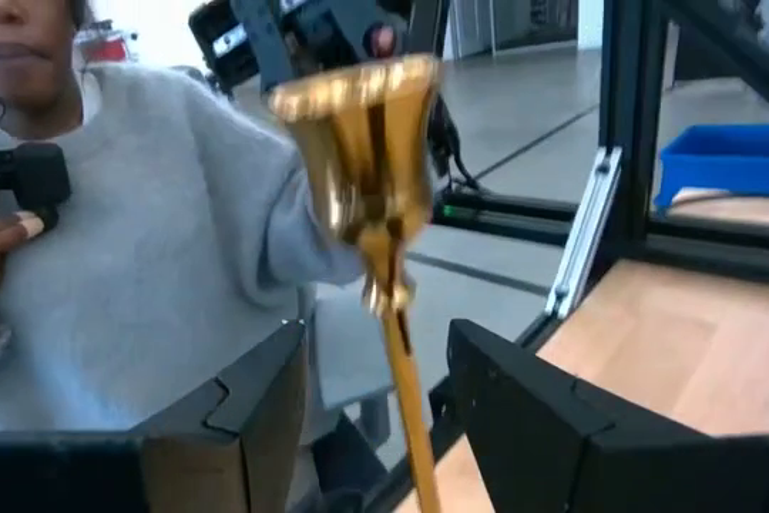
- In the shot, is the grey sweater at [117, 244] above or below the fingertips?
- above
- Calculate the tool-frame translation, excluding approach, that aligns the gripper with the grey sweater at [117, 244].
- 7.7 inches left and 2.6 inches down
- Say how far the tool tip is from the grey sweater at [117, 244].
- approx. 13.3 inches
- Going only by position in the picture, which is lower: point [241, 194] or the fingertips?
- the fingertips
